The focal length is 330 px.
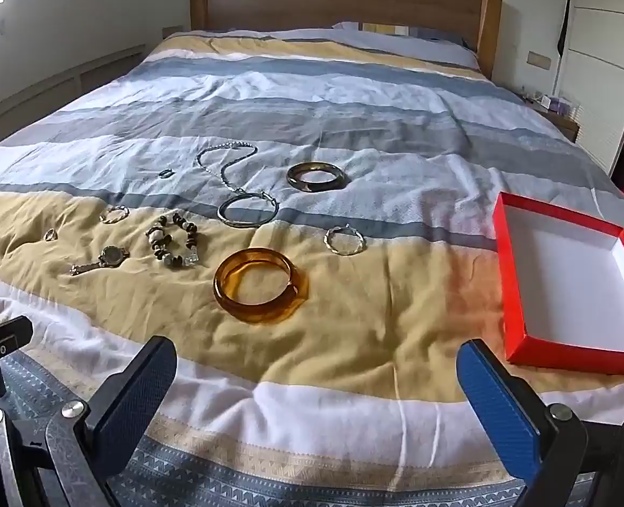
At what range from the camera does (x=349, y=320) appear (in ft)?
0.848

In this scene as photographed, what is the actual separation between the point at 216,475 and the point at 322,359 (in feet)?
0.366

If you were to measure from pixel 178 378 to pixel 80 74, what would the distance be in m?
2.022

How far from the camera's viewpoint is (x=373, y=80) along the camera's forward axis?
89.0cm

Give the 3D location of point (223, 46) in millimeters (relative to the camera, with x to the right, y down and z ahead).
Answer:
(-433, -988, 1324)

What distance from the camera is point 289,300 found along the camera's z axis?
272mm

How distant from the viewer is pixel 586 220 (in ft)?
1.034

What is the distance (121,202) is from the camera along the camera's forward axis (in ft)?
1.237

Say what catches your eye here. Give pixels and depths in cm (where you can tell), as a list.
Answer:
- striped duvet (362, 103): 68.6 cm
- large silver hoop (247, 209)

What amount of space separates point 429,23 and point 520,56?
2.016 feet

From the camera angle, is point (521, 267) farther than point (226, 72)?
No

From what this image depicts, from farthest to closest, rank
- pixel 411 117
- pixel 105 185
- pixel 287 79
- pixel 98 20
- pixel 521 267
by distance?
pixel 98 20
pixel 287 79
pixel 411 117
pixel 105 185
pixel 521 267

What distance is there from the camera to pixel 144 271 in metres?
0.281

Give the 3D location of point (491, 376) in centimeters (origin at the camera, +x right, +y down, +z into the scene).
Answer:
(5.1, 3.5, 7.9)

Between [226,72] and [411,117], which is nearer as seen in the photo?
[411,117]

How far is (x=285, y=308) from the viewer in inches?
10.53

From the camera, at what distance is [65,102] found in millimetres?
1312

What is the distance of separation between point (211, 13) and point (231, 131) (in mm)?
1710
